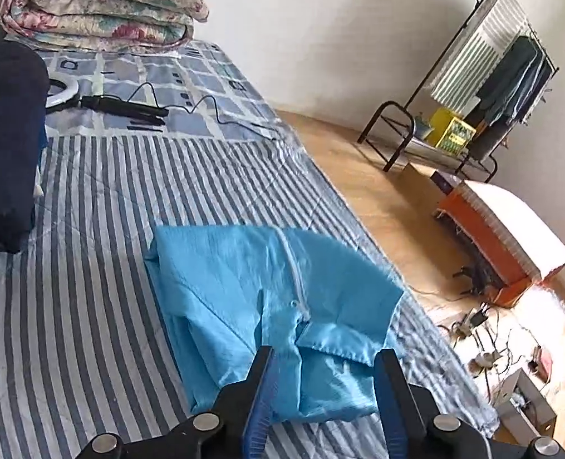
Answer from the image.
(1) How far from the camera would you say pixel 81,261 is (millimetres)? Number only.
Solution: 412
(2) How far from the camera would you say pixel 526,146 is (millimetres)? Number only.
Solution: 2920
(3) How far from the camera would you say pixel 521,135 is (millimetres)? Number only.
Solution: 2932
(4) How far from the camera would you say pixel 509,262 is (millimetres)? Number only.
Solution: 1630
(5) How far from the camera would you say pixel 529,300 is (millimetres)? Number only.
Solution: 1913
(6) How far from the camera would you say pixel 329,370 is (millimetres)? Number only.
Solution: 386
